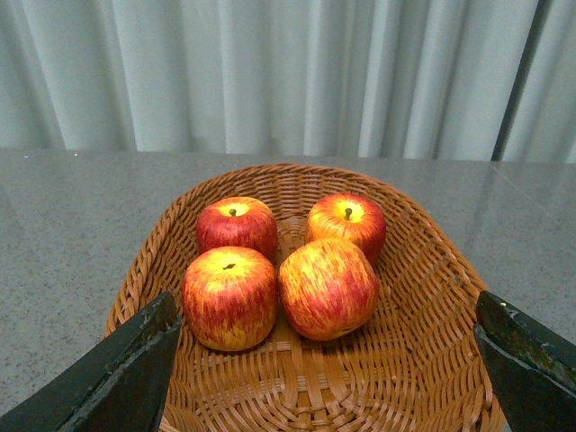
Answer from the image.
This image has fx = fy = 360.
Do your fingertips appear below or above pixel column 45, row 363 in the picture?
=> above
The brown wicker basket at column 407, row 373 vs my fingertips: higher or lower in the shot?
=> lower
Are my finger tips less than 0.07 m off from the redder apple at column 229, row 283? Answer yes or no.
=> no
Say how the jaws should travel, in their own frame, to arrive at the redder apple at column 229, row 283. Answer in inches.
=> left by 1.8 in, then down by 3.1 in, then forward by 4.0 in
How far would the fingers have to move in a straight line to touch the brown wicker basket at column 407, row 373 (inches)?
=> 6.9 in
